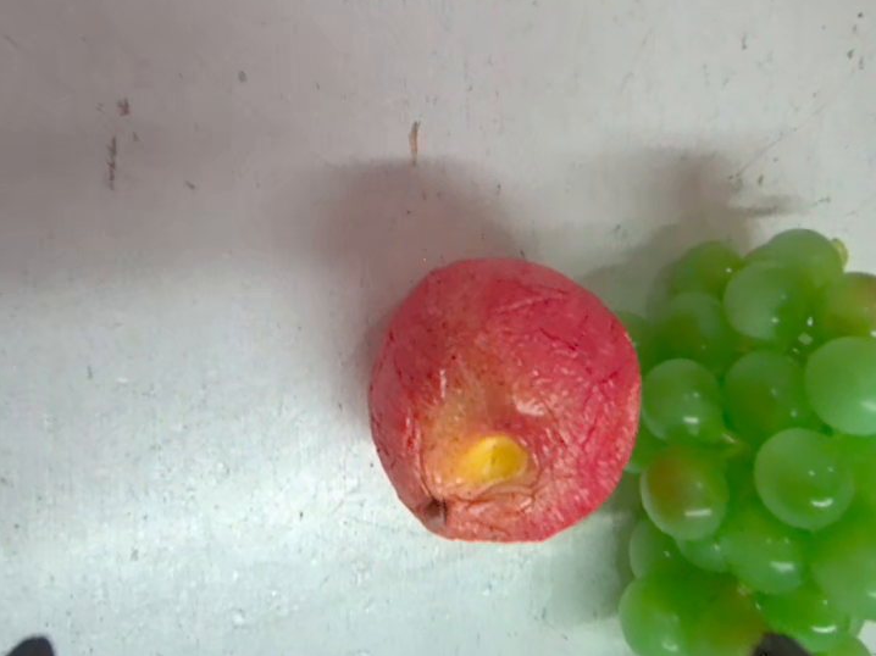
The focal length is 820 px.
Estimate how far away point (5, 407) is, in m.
0.173
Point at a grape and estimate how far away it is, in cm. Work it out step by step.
Pixel: (787, 473)
Edges: (767, 510), (836, 451)
Apparent size = √((836 − 767)² + (510 − 451)²) = 91 px
Actual size ≈ 1.7 cm
Distance from the camera = focal length × actual size ÷ apparent size = 820 × 1.7 ÷ 91 = 15.3 cm
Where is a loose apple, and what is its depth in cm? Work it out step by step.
Pixel: (506, 400)
Edges: (368, 395), (639, 407)
Apparent size = √((639 − 368)² + (407 − 395)²) = 271 px
Actual size ≈ 5.4 cm
Distance from the camera = focal length × actual size ÷ apparent size = 820 × 5.4 ÷ 271 = 16.3 cm
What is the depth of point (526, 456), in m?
0.161
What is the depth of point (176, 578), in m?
0.188
